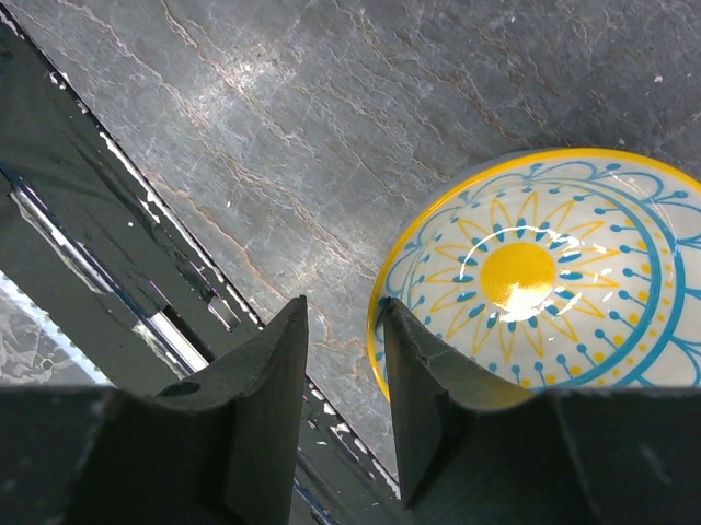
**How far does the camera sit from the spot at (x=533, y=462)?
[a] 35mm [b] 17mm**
[a] 35mm

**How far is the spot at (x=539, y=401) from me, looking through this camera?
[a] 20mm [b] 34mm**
[b] 34mm

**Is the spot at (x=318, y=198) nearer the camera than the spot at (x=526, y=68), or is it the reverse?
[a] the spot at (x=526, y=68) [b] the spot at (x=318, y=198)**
[a] the spot at (x=526, y=68)

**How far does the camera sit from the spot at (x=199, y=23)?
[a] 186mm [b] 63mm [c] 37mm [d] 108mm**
[a] 186mm

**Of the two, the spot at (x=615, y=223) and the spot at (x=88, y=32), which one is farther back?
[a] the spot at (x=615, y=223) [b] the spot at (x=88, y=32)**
[b] the spot at (x=88, y=32)

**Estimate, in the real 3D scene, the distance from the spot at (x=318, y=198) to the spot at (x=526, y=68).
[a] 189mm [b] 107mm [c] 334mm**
[b] 107mm

